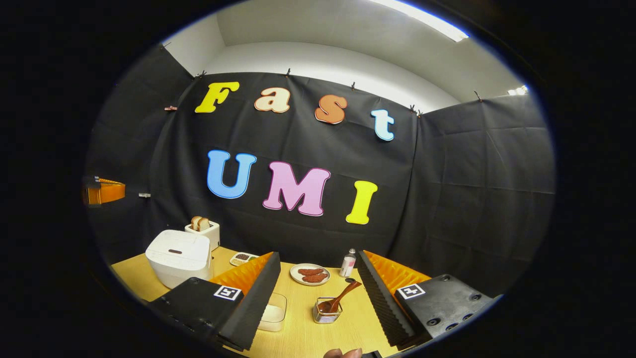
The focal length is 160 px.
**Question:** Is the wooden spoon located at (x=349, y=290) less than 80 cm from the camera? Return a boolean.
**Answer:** True

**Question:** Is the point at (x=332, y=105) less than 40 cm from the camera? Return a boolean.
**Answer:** False

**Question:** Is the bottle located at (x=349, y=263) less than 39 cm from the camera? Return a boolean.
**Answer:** False

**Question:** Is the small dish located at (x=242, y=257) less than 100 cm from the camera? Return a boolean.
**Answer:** True

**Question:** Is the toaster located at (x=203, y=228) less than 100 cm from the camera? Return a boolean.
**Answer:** True

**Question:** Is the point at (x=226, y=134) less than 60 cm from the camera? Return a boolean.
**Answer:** False

